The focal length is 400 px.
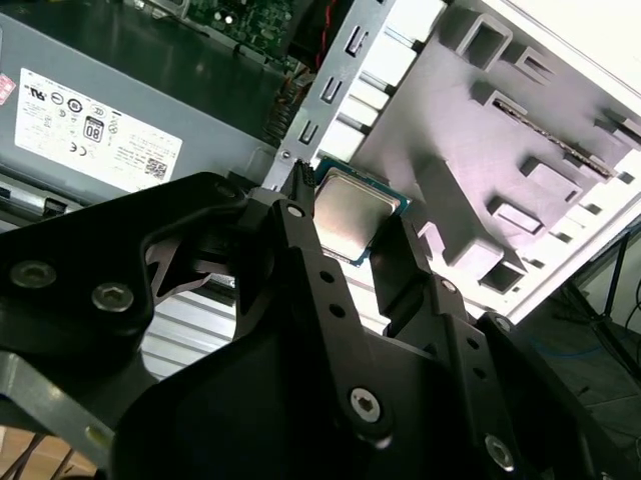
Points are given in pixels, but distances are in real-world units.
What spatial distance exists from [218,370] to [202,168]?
0.530 feet

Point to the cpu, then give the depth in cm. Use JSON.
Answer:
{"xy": [351, 216], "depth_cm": 15.4}

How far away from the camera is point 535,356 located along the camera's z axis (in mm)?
109

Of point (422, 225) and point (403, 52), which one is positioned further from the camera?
point (422, 225)

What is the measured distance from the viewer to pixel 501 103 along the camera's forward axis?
313 mm

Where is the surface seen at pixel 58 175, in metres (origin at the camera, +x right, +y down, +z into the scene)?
(-0.141, -0.033, 0.212)

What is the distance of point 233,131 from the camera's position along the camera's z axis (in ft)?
0.654

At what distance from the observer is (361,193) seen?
14.7cm

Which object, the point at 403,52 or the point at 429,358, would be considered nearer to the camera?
the point at 429,358

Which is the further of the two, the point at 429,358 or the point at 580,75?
the point at 580,75

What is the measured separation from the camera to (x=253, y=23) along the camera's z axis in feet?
0.974

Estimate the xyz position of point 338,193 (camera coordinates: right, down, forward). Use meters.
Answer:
(0.007, -0.016, 0.147)

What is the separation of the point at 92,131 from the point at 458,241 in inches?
8.81

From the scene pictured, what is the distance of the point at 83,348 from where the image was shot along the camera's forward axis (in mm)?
63

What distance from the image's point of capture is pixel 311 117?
181 millimetres

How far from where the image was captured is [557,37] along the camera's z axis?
0.310m

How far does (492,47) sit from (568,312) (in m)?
1.686

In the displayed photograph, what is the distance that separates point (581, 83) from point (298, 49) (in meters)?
0.277
